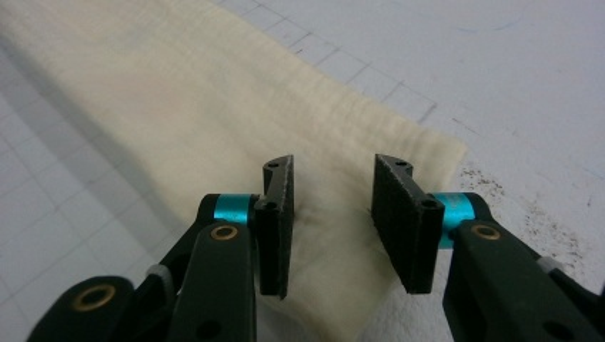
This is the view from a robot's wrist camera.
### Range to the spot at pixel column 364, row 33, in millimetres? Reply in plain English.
The camera sees the spot at pixel column 364, row 33 at a depth of 173 millimetres.

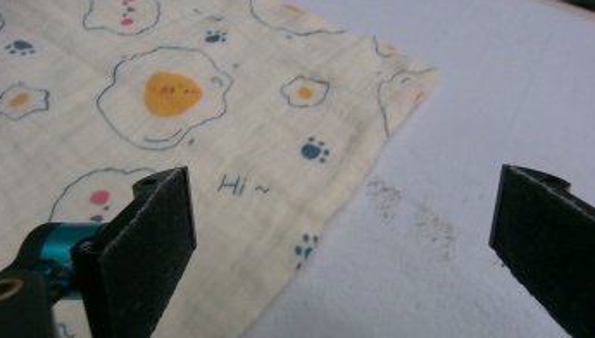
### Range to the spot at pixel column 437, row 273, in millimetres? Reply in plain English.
The camera sees the spot at pixel column 437, row 273 at a depth of 160 millimetres.

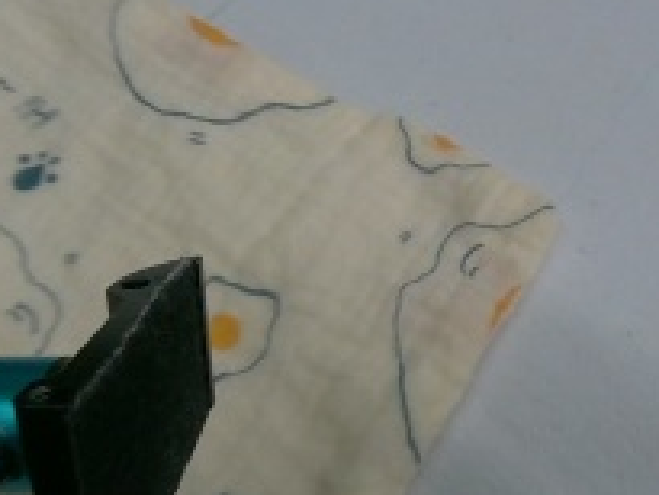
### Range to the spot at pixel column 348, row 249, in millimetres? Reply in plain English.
The camera sees the spot at pixel column 348, row 249 at a depth of 184 millimetres.

